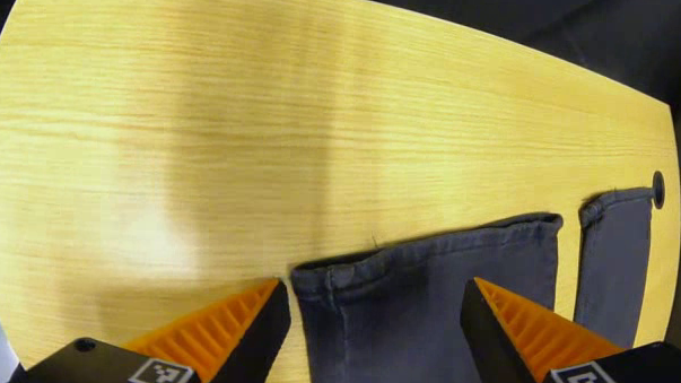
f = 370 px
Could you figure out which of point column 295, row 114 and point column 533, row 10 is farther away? point column 533, row 10
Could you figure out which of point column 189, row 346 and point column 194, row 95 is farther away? point column 194, row 95
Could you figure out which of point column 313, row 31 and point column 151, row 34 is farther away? point column 313, row 31
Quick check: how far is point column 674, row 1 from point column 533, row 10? 25.9 centimetres
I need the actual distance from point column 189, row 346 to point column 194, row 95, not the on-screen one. 11.5 centimetres
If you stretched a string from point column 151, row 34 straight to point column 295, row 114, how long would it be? 8.3 centimetres
